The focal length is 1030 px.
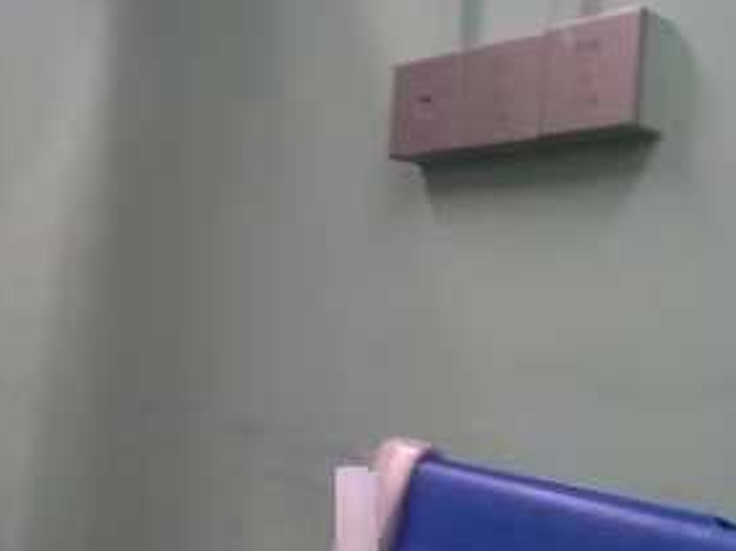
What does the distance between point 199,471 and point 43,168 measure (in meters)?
0.651

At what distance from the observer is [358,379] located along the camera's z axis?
1005 millimetres

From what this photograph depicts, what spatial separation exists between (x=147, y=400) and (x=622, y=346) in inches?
28.09

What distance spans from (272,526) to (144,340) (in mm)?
357

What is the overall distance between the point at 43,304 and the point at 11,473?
292 mm

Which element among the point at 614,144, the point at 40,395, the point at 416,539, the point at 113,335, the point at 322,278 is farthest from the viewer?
the point at 40,395

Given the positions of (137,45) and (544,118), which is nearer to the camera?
(544,118)

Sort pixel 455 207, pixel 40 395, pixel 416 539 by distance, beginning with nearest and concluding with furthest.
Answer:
pixel 416 539 < pixel 455 207 < pixel 40 395

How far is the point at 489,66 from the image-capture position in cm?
86.7

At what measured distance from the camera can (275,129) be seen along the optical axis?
1.147 meters

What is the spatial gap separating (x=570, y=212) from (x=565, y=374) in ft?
0.422

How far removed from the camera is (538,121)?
820 millimetres

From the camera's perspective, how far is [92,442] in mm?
1412

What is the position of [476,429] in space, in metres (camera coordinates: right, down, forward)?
(0.092, 0.133, 0.884)

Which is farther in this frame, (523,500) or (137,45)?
(137,45)

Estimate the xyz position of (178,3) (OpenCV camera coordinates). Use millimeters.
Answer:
(-243, -345, 1332)

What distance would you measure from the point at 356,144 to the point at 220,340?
30.1 cm

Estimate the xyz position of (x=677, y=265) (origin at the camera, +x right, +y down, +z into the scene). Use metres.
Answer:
(0.221, -0.006, 0.761)

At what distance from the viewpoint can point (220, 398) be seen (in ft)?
3.874

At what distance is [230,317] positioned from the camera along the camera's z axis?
1177 mm

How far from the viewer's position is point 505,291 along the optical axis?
0.878 meters

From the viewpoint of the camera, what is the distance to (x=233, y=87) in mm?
1219

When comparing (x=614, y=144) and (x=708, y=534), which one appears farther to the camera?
(x=614, y=144)
